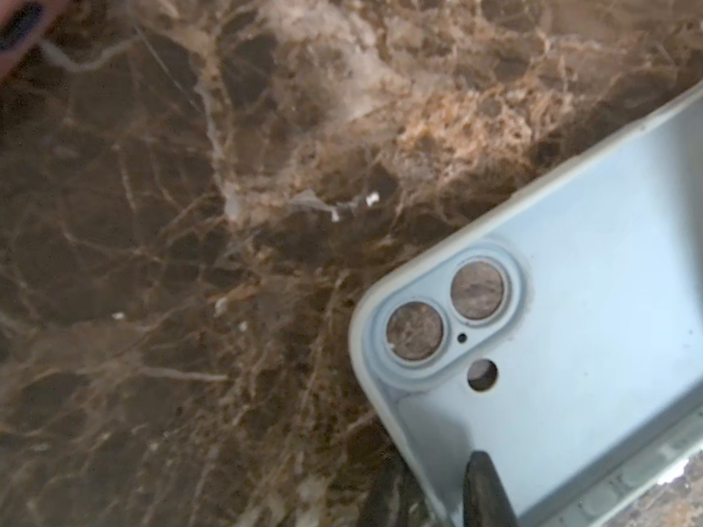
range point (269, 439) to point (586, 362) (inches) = 3.1
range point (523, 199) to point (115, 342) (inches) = 3.7
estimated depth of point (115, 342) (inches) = 3.9
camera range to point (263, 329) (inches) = 3.9
